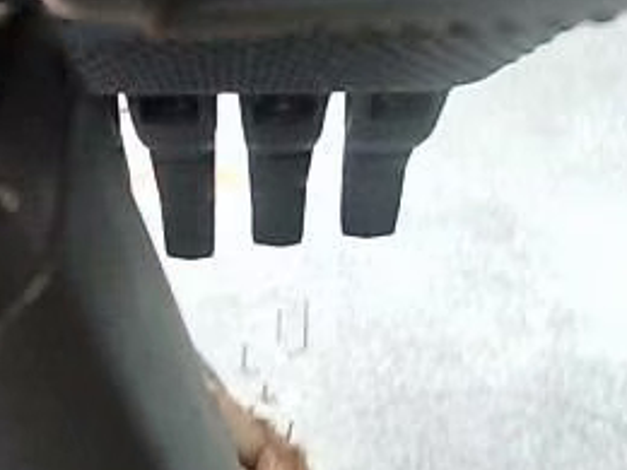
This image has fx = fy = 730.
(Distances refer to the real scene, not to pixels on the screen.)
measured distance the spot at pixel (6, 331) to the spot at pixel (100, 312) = 1.0 centimetres
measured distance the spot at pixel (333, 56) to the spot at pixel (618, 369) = 52.3 centimetres
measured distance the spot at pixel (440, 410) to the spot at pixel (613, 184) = 24.6 centimetres
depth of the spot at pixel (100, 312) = 6.9 centimetres
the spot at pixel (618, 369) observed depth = 54.2 centimetres
